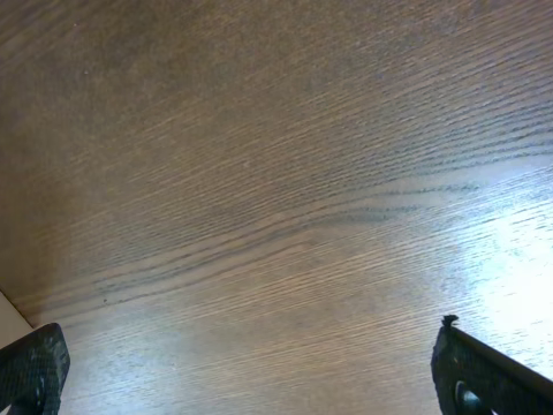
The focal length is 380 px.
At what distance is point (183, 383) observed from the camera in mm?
291

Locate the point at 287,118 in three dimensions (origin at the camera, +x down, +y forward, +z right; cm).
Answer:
(-5.0, 21.1, 0.6)

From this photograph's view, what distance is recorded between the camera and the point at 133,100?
212 mm

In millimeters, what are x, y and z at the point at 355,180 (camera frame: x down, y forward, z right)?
(-16, 221, 45)

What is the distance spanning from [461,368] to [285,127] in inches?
6.11

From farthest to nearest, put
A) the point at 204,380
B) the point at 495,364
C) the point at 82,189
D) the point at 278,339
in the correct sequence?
the point at 204,380, the point at 278,339, the point at 82,189, the point at 495,364

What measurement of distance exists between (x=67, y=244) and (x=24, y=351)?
0.200m

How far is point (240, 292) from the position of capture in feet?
0.839

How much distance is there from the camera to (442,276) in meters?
0.240

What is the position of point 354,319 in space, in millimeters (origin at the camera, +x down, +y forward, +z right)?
(76, 257, 52)

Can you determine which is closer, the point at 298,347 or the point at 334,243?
the point at 334,243

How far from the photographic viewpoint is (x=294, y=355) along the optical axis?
27.2 centimetres

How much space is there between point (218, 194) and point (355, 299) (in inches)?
4.47

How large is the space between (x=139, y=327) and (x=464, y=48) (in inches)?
10.73

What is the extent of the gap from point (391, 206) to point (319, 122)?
66 mm

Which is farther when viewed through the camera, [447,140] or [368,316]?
[368,316]

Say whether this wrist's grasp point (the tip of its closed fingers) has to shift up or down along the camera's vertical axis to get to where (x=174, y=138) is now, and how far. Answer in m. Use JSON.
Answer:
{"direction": "up", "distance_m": 0.075}

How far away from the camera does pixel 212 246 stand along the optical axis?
244 millimetres

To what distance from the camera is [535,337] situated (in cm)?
25.2

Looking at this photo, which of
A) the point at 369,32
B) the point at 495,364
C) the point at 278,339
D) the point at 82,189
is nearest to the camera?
the point at 495,364

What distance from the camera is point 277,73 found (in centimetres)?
20.2

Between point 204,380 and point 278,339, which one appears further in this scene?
point 204,380

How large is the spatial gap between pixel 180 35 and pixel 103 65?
0.049m

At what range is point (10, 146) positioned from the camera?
0.747 ft

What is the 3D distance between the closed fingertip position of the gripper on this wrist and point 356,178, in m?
0.146

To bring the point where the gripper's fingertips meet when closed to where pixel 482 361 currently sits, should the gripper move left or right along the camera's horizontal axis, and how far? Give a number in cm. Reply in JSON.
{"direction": "right", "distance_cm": 4.8}

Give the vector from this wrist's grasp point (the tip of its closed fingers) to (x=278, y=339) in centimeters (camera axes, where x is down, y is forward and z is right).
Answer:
(6.0, 17.3, 0.8)
